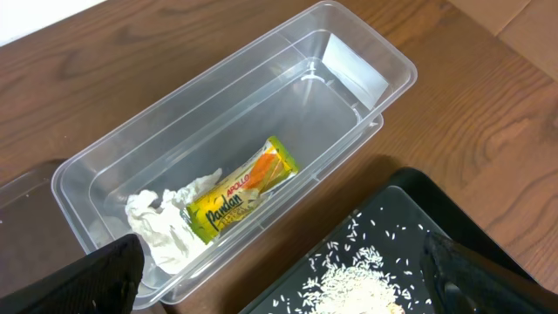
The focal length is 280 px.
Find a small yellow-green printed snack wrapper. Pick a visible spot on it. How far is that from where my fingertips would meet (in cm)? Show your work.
Where the fingertips would meet: at (275, 259), depth ≈ 9.5 cm
Small yellow-green printed snack wrapper: at (231, 201), depth ≈ 30.1 cm
Ahead = object depth − fingertip depth = 30.1 − 9.5 = 20.6 cm
Right of the fingertips ≈ -4.8 cm
Down from the fingertips ≈ 1.3 cm
Distance = √(ahead² + right² + down²) = √(20.6² + (-4.8)² + 1.3²) = 21.2 cm
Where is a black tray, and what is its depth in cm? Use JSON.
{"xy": [411, 205], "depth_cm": 32.5}
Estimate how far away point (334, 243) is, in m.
0.305
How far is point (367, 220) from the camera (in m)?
0.316
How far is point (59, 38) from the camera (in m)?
0.398
